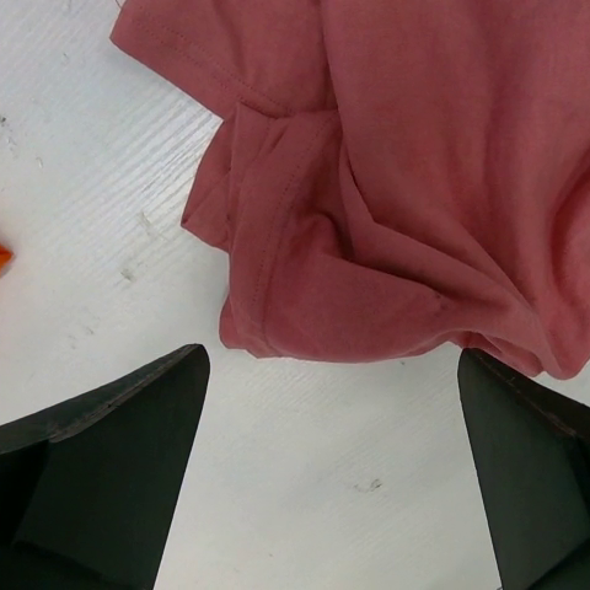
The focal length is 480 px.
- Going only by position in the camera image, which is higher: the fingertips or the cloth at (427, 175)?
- the cloth at (427, 175)
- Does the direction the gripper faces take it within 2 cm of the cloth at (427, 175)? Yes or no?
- no
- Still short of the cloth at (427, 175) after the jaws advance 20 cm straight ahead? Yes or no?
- no
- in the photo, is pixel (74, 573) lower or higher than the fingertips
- lower
